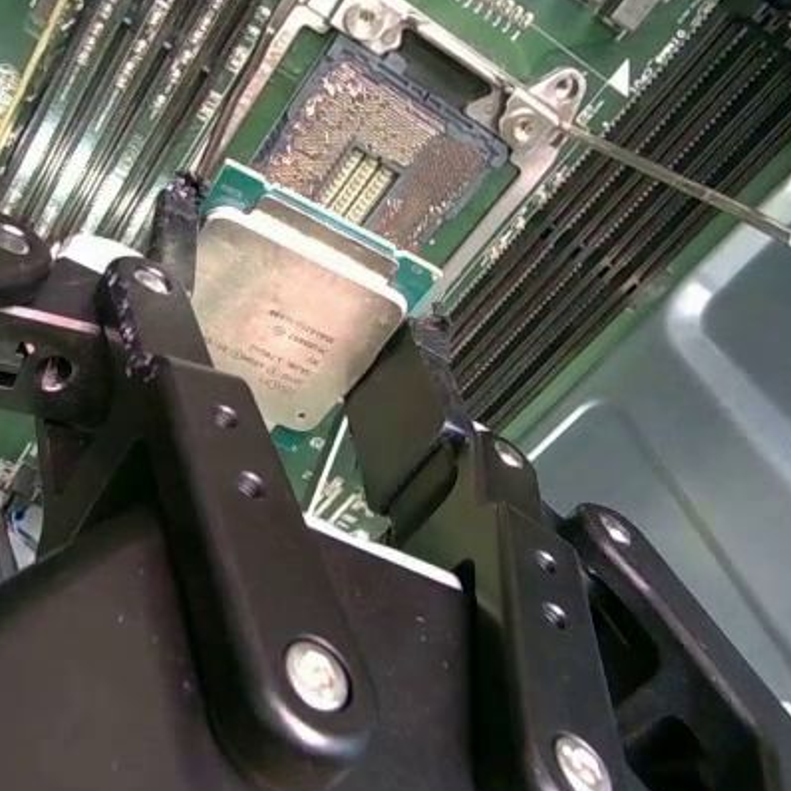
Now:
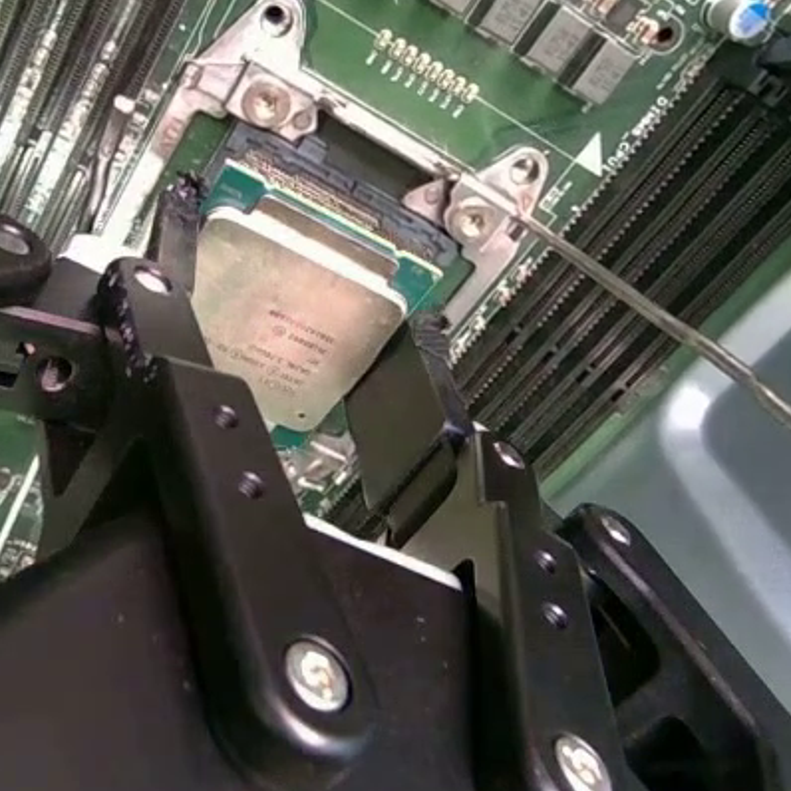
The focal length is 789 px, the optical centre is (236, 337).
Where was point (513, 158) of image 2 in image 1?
[557, 77]
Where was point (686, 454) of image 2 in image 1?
[689, 336]
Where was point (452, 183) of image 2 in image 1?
[507, 95]
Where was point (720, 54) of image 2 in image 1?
out of view
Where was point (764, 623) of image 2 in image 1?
[750, 454]
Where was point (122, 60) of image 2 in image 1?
out of view
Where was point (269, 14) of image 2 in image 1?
out of view
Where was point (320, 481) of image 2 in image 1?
hidden
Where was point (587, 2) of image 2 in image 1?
out of view
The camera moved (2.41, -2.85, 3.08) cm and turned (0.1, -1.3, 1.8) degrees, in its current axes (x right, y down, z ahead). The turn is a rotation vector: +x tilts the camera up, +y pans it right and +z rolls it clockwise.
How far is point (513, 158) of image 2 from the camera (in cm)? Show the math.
Same point in image 1: (557, 77)
Lens distortion: small
With the camera's turn undone = (557, 77) rotated by (-0.1, 1.3, -1.8) degrees = (569, 66)
Shift in y = 66 - 158 = -92 px
Pixels from centre = 66 - 337 = -271 px
Depth = (focal length * move down - pixels from centre * move ahead) / shift = (789 * (-2.85) - (-271) * 3.08) / (-92) = (-2248.65 - (-834.68)) / (-92) = -1413.97 / (-92) = 15.4 cm
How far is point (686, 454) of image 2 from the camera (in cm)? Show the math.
Same point in image 1: (689, 336)
Lens distortion: small
With the camera's turn undone = (689, 336) rotated by (-0.1, 1.3, -1.8) degrees = (713, 323)
Shift in y = 323 - 454 = -131 px
Pixels from centre = 323 - 337 = -14 px
Depth = (focal length * move down - pixels from centre * move ahead) / shift = (789 * (-2.85) - (-14) * 3.08) / (-131) = (-2248.65 - (-43.12)) / (-131) = -2205.53 / (-131) = 16.8 cm
